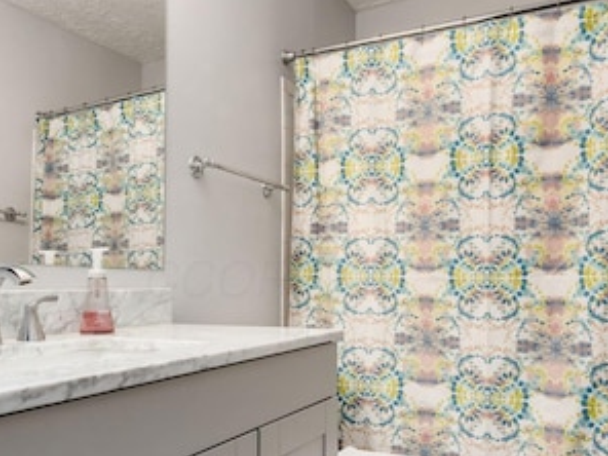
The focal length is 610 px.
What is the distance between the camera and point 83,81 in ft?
4.88

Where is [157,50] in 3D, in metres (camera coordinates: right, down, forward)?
(-0.41, -0.48, 1.71)

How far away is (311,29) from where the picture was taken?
103 inches

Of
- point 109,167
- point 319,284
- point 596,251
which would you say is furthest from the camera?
point 319,284

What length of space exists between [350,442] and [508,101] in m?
1.29

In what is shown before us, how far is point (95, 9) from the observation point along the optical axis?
5.06 feet

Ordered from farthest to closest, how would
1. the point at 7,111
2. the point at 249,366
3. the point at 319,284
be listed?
the point at 319,284 > the point at 7,111 > the point at 249,366

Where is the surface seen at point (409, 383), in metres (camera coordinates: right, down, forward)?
(0.36, 0.54, 2.09)

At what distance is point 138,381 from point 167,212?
3.21 feet

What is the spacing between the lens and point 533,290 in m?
1.96

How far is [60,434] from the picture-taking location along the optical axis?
698mm

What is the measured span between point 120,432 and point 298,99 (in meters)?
1.77

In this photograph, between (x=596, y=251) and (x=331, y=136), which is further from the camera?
(x=331, y=136)

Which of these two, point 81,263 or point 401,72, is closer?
point 81,263

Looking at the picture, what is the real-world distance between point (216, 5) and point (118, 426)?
61.3 inches

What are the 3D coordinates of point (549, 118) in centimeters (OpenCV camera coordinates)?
(77, -34, 201)

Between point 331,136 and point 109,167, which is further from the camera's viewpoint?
point 331,136

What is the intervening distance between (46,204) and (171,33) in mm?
675

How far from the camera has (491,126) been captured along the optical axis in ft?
6.78

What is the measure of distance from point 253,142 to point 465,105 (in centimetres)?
73

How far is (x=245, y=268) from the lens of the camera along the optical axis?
6.89 feet

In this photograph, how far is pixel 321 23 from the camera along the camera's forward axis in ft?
8.84

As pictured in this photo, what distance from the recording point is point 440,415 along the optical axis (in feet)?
6.69
